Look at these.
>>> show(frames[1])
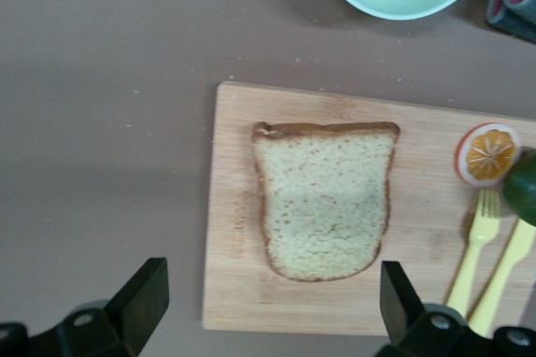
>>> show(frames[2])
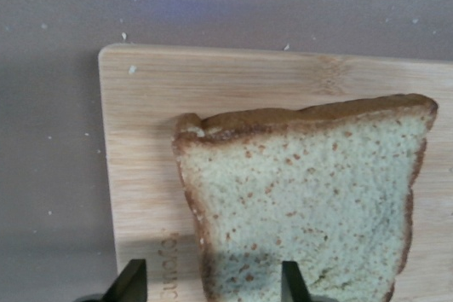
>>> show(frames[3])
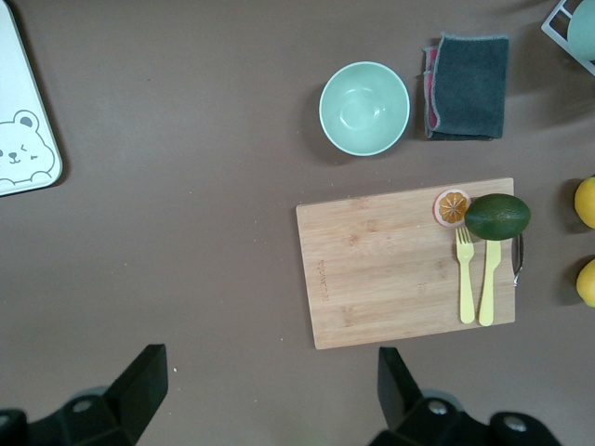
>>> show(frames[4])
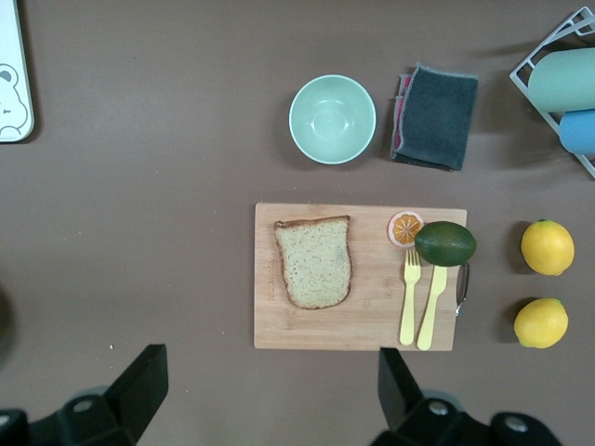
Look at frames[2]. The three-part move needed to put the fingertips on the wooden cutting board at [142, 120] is 3.0 centimeters left, 7.7 centimeters up and 1.3 centimeters back.
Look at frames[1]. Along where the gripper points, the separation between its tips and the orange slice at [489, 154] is 14.9 centimeters.
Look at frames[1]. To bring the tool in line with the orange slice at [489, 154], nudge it right.
